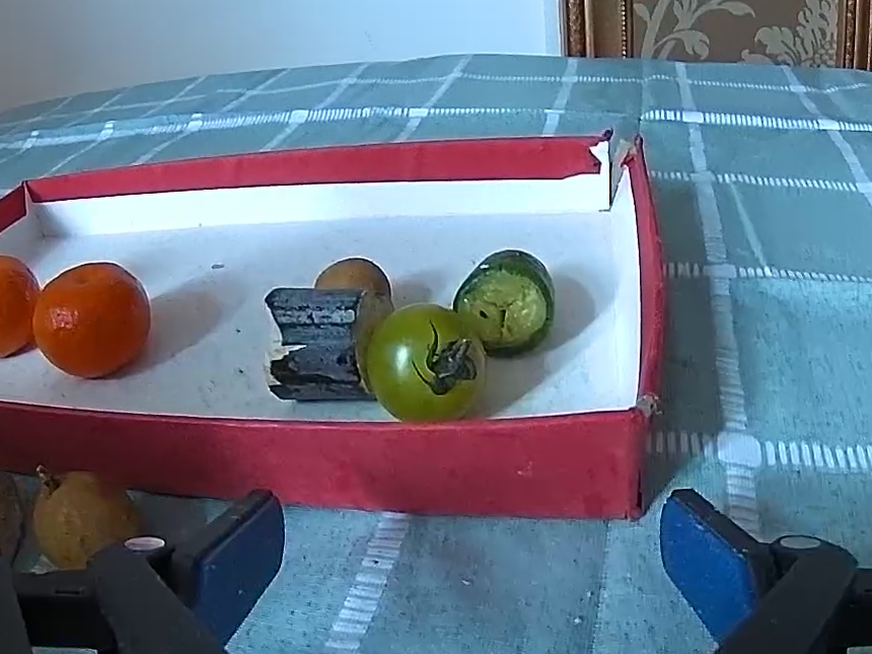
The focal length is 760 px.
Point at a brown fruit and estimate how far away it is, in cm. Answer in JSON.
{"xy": [83, 513], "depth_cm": 16.6}
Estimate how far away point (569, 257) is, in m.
0.296
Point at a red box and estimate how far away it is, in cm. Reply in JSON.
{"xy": [207, 234], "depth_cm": 34.2}
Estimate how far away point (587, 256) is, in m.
0.294
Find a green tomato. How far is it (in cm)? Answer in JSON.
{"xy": [427, 357], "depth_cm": 19.9}
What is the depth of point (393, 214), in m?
0.338
